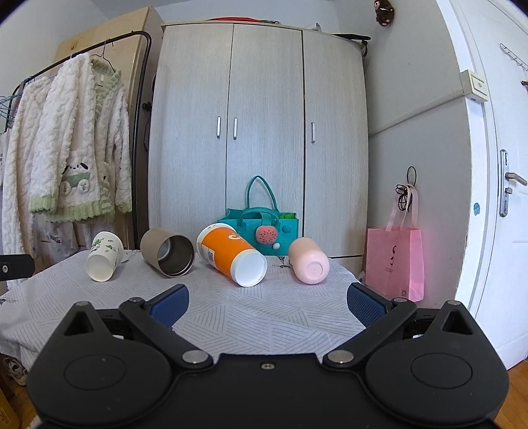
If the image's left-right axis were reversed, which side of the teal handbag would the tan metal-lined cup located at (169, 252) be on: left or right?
Right.

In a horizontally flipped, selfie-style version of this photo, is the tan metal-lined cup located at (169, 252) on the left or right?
Right.

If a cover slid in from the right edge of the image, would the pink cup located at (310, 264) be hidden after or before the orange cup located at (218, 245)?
Before.

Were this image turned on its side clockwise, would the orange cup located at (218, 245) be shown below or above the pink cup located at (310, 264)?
Above.

